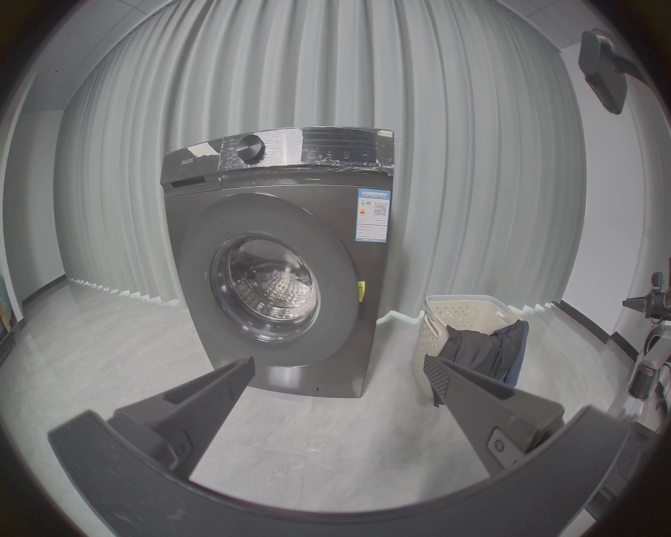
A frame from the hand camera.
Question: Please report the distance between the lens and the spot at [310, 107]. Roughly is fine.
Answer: Estimated at 680 millimeters.

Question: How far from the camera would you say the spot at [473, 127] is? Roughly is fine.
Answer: I'd estimate 671 millimeters.

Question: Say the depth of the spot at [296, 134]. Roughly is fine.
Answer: 312 millimeters.

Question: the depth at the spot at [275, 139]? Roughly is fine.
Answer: Its depth is about 314 millimeters.

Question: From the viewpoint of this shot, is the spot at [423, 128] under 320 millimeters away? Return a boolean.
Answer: False

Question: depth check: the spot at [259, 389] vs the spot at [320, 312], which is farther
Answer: Farther: the spot at [259, 389]

